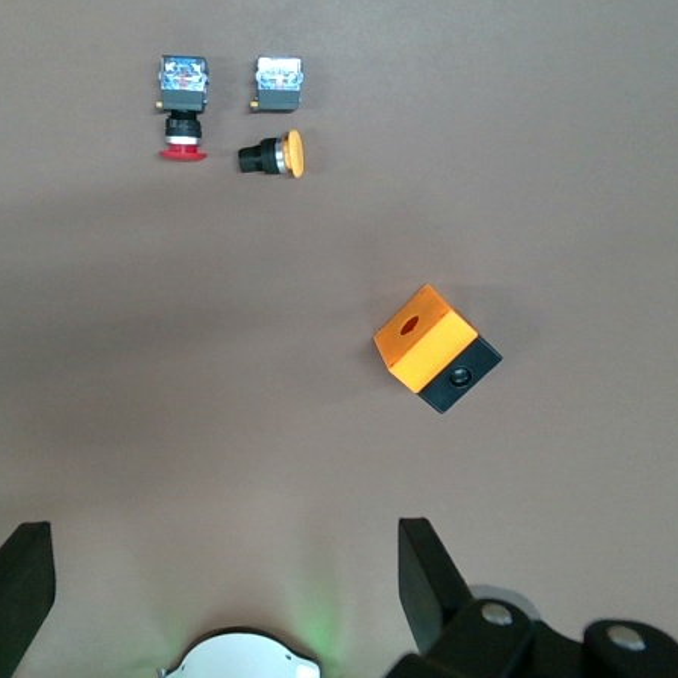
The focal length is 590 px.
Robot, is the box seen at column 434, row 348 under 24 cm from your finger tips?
no
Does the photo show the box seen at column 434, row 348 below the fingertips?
no
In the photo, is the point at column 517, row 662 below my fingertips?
yes
